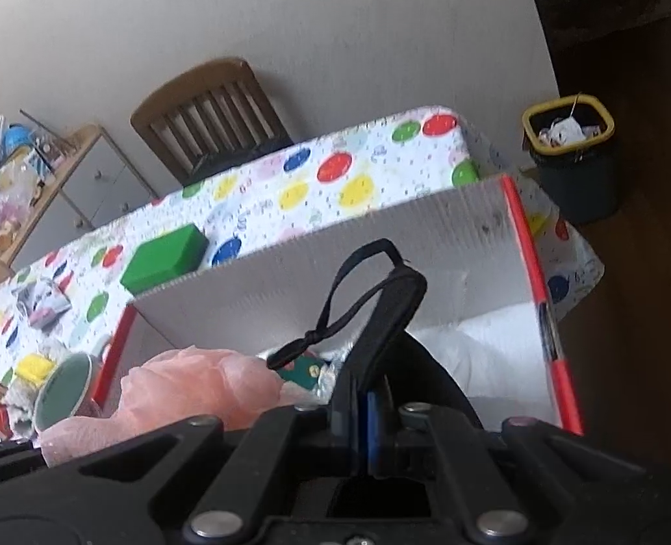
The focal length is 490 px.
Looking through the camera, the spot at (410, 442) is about 0.10 m away.
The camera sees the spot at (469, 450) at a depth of 0.08 m.
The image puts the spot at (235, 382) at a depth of 0.18 m.
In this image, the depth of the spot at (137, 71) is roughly 1.17 m.
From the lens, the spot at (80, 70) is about 1.16 m away.
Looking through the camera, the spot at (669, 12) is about 1.66 m away.
